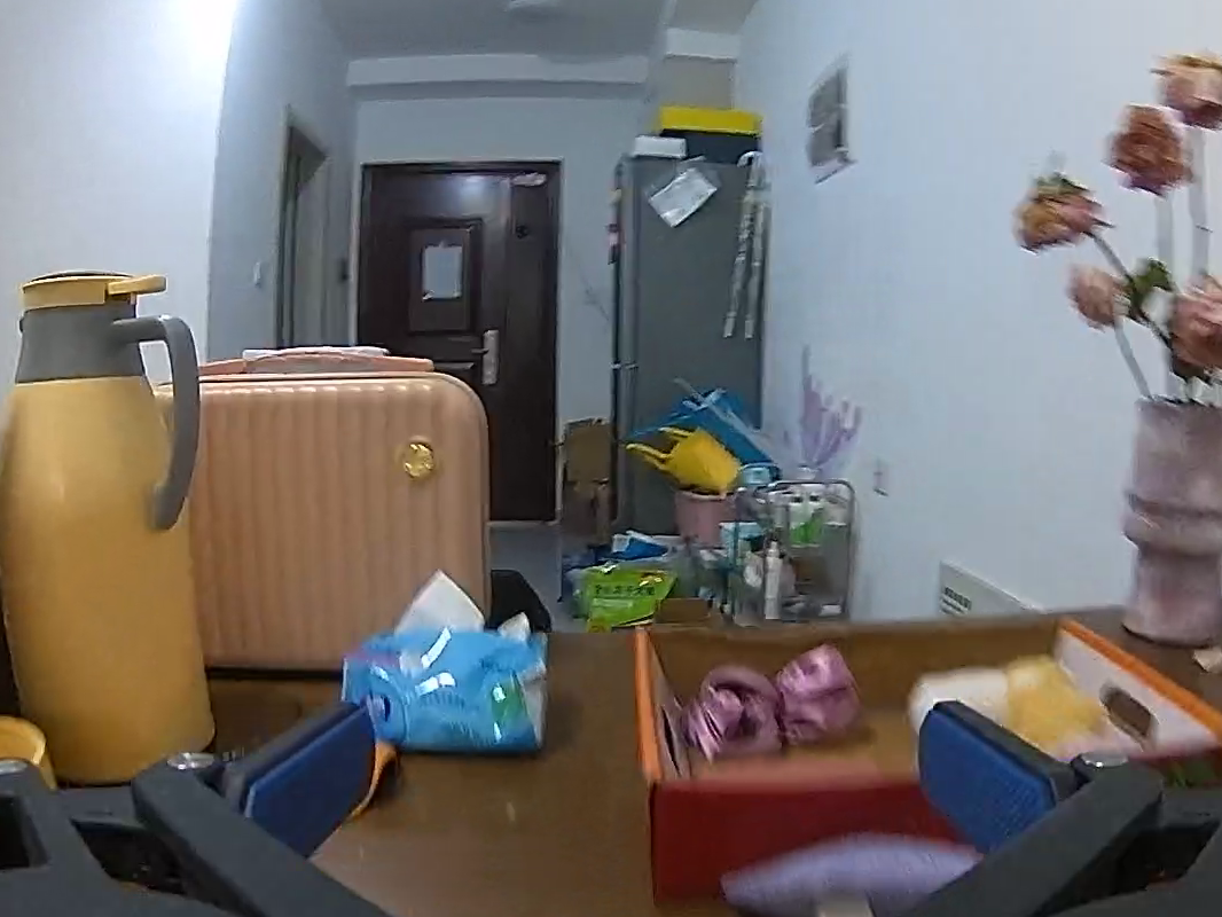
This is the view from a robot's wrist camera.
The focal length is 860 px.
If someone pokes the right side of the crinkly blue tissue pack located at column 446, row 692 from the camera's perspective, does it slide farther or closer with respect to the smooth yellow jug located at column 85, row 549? closer
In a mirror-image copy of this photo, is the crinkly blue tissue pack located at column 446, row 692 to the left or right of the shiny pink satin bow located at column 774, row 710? right
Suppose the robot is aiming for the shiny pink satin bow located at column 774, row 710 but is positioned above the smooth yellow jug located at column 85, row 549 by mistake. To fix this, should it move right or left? right
